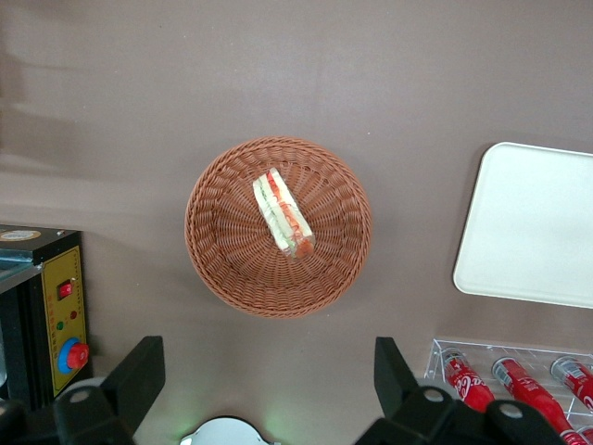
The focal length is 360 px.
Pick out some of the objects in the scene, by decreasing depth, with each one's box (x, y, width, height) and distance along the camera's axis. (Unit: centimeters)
clear plastic bin: [424, 339, 169, 90], 68.0 cm
red soda bottle: [492, 358, 95, 87], 65.0 cm
white tray: [453, 143, 140, 165], 61.9 cm
brown wicker basket: [185, 136, 187, 182], 61.0 cm
red soda bottle: [442, 348, 53, 65], 57.2 cm
black yellow machine: [0, 225, 92, 186], 54.4 cm
wrapped sandwich: [253, 168, 62, 91], 49.5 cm

